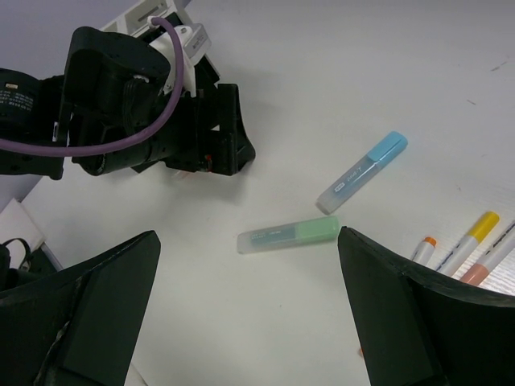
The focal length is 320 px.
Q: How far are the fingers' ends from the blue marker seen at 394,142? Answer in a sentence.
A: That's about 10.0 inches.
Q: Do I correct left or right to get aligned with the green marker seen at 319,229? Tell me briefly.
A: From what I can see, right.
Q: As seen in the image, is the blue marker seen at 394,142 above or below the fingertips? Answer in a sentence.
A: The blue marker seen at 394,142 appears above the fingertips in the image.
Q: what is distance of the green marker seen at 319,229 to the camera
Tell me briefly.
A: Maybe 13.0 inches.
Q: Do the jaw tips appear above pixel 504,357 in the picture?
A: Yes.
